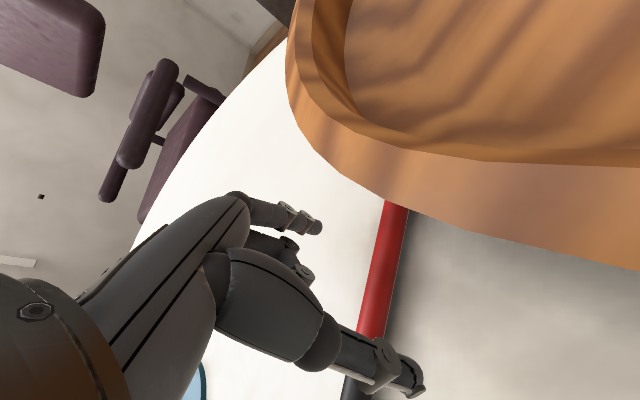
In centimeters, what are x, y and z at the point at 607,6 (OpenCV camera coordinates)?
(12.0, -8.1, 11.4)

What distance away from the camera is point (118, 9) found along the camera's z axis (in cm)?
238.7

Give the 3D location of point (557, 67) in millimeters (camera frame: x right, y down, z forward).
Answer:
(104, -58, 119)

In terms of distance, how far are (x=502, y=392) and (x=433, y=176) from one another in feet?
0.351

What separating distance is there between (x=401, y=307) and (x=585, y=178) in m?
0.128

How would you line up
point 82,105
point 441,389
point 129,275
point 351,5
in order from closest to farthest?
1. point 129,275
2. point 441,389
3. point 351,5
4. point 82,105

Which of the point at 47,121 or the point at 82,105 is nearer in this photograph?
the point at 47,121

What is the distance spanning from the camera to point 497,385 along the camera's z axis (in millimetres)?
114

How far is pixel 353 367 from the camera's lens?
9.3 cm

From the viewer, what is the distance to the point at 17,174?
1.790 metres

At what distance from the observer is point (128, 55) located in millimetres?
2374

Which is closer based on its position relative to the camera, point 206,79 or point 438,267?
point 438,267

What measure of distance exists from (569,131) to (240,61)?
360.6 centimetres

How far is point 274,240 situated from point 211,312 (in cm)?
7.7

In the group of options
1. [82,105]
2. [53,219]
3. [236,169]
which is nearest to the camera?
[236,169]

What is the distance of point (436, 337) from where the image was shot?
138mm

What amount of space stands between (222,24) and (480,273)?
3718 millimetres

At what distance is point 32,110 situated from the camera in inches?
74.62

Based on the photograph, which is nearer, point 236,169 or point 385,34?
point 385,34

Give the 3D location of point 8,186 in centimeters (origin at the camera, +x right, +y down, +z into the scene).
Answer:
(-201.0, -8.7, 175.3)

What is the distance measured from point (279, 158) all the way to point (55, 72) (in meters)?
1.745

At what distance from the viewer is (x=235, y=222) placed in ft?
0.319

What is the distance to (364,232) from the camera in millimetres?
195
